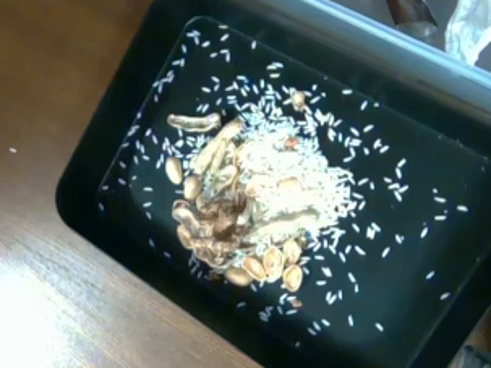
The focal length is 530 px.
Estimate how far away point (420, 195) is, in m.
0.331
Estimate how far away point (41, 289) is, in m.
0.428
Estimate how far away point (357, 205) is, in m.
0.343
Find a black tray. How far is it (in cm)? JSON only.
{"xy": [365, 367], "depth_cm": 34.0}
